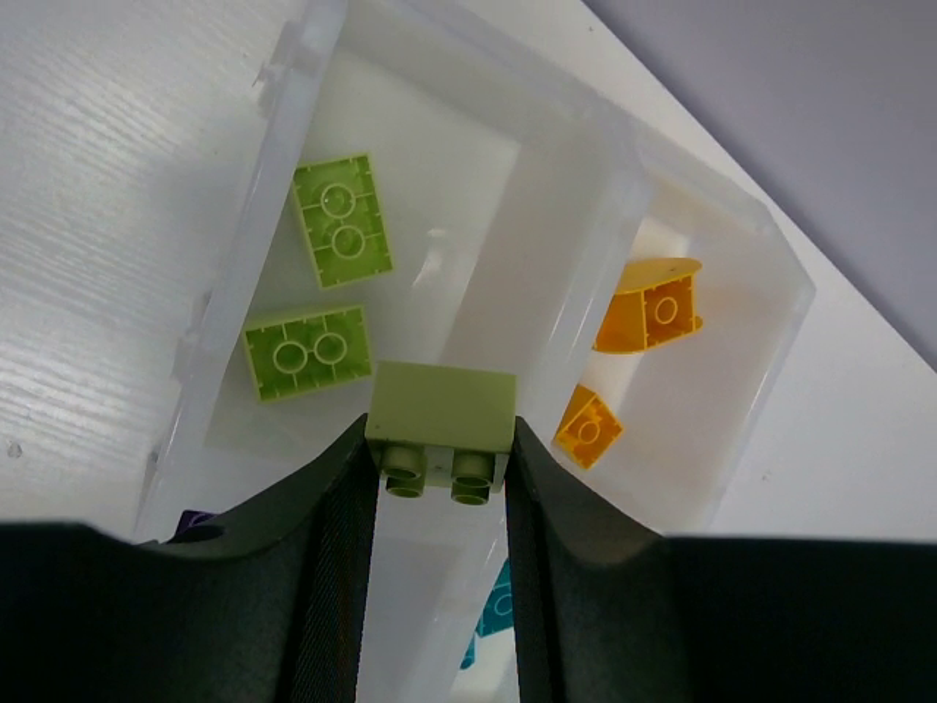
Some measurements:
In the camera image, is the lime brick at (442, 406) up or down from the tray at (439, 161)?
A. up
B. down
B. down
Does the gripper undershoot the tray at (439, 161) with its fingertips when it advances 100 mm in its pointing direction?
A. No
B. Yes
B. Yes
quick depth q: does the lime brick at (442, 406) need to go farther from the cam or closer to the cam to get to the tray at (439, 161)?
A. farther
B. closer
A. farther
